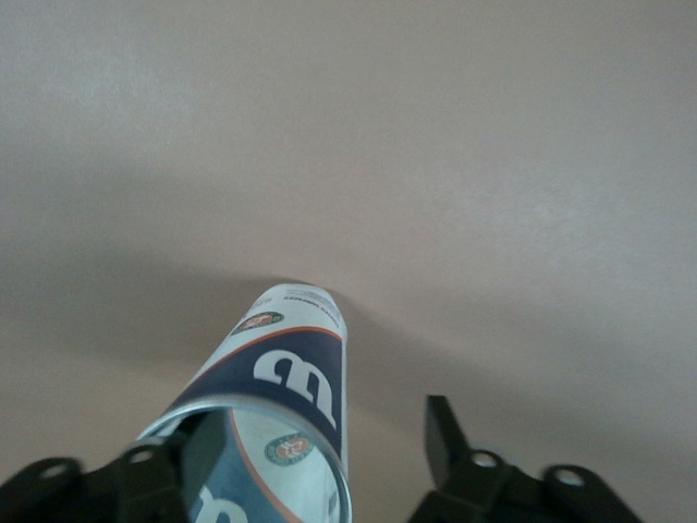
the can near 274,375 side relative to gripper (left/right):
Left.
